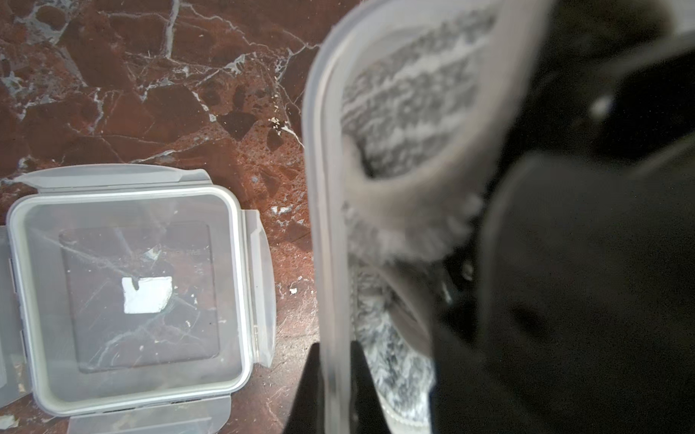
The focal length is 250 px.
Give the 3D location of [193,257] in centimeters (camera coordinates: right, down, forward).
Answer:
(-13.5, 3.3, 22.2)

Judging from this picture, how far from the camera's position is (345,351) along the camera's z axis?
0.07 meters

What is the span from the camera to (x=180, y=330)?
226mm

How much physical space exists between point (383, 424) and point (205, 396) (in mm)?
247

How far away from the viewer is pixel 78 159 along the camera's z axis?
0.20 metres

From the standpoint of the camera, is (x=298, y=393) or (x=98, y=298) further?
(x=98, y=298)

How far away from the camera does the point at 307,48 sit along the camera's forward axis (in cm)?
22.2

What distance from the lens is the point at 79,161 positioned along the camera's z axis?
20.2 cm

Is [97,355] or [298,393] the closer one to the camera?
[298,393]

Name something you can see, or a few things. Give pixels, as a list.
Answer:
- grey striped cloth (409, 104)

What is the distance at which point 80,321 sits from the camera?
0.695ft

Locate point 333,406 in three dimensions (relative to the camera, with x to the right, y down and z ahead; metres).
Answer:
(-0.004, 0.052, 0.076)

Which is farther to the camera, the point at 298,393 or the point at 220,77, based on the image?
the point at 220,77

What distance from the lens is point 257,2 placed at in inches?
8.36

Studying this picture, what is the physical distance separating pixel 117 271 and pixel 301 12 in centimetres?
26.2

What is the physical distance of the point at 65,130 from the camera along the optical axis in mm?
198

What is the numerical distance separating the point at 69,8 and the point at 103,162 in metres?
0.11

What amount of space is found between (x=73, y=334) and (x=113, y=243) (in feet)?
0.27
